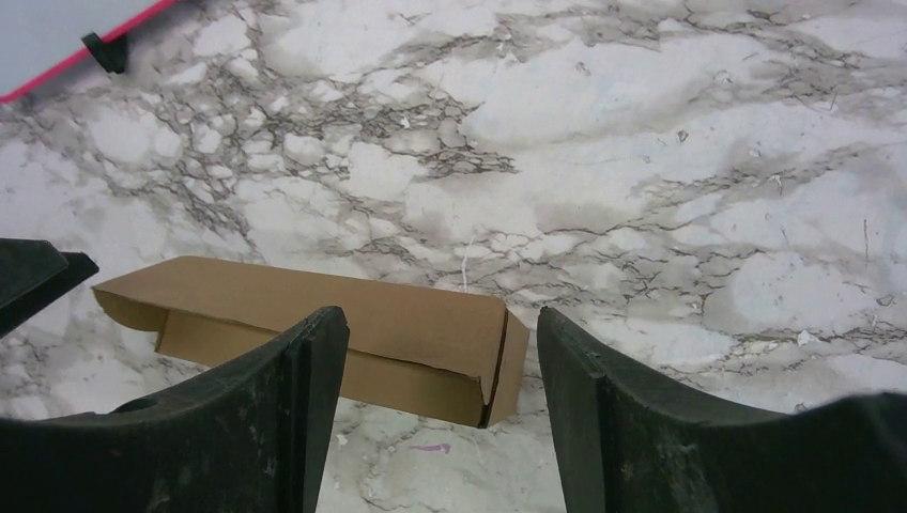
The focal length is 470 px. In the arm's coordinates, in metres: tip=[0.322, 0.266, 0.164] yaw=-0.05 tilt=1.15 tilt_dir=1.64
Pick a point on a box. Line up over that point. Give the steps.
Box: at (439, 341)
Where the gripper would land: (469, 331)
Gap right in the image ≈ -0.011 m
Gap up in the image ≈ -0.004 m
Image right, in the arm's axes = (cos(yaw), sin(yaw)) = (cos(-0.05), sin(-0.05)) = (0.999, -0.050)
Image up, in the arm's axes = (-sin(yaw), cos(yaw)) = (0.050, 0.999)
Move = gap right · image right + gap up · image up = -0.011 · (0.999, -0.050) + (-0.004) · (0.050, 0.999) = (-0.011, -0.003) m
New position = tip + move = (0.322, 0.266) + (-0.011, -0.003) = (0.311, 0.263) m
Length of the move = √((-0.011)² + (-0.003)²) = 0.011 m
Lined up already (within 0.02 m)? 0.011 < 0.02, so yes
